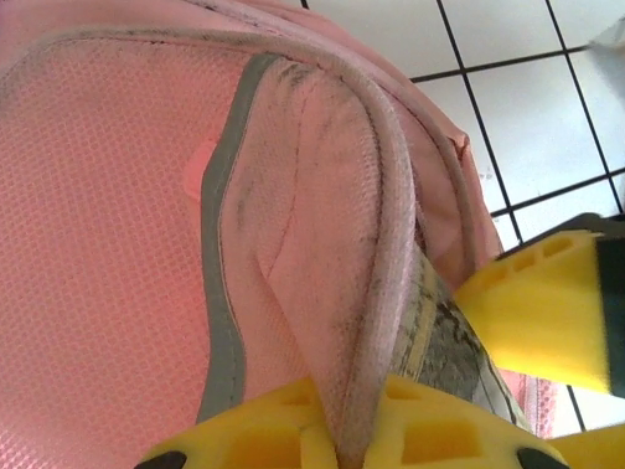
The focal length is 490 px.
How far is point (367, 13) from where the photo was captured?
313 millimetres

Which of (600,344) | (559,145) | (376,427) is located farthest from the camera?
(559,145)

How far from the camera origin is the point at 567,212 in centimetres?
34.3

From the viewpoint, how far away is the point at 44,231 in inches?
6.61

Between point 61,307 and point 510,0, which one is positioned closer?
point 61,307

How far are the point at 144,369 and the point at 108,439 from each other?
0.025 m

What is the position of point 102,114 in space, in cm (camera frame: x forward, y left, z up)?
(17.0, 7.3, 4.2)

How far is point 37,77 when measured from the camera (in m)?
0.172

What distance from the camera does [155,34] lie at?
0.560 feet

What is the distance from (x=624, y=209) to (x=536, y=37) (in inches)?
5.73

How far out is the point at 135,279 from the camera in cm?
16.8

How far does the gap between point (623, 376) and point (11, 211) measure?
21.2 centimetres

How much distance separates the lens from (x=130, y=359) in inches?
6.51

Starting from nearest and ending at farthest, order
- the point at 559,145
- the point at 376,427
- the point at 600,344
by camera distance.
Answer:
the point at 376,427
the point at 600,344
the point at 559,145

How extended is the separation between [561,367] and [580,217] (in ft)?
0.172

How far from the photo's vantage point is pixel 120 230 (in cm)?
16.9

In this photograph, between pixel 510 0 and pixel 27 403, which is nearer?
pixel 27 403

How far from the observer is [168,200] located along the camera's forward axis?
171mm

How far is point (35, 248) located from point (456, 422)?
0.496ft

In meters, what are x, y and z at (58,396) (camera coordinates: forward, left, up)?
(0.164, 0.083, -0.053)

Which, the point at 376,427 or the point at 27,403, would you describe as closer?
the point at 376,427

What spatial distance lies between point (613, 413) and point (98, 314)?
0.337m

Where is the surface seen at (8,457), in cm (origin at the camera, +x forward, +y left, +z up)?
(16.1, 9.7, -7.1)
